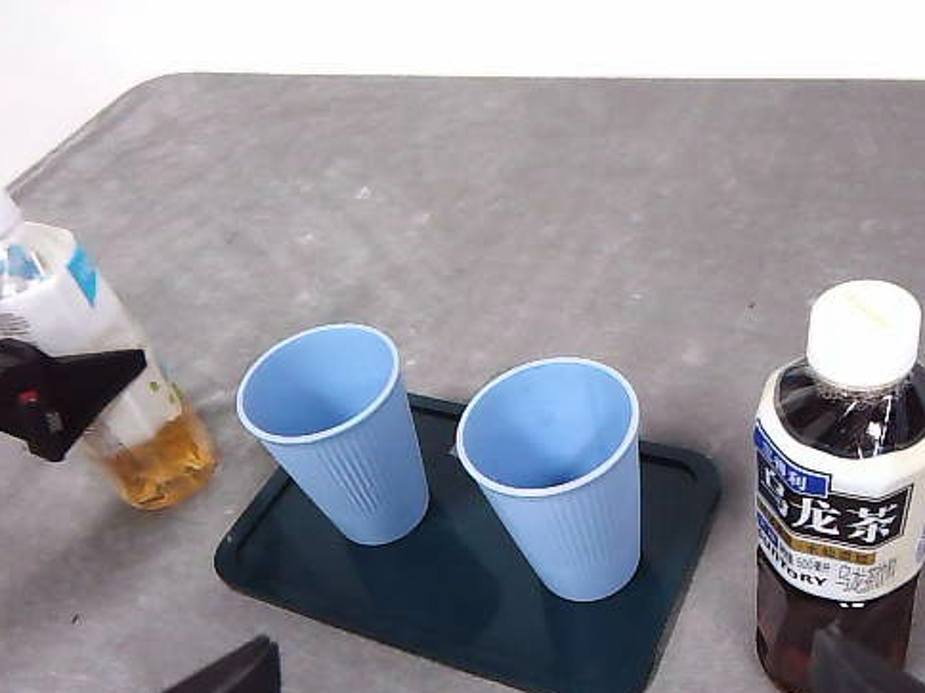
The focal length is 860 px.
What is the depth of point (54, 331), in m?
0.43
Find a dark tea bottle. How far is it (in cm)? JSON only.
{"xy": [855, 420], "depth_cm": 26.2}
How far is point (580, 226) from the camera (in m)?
0.66
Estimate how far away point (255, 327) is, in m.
0.65
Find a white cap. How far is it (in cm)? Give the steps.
Location: (866, 319)
Edge pixels: (863, 281), (863, 388)
Span in pixels = 388 − 281 = 107 px
Physical span ≈ 3.2 cm
Depth = focal length × physical span ÷ span in pixels = 860 × 3.2 ÷ 107 = 25.7 cm
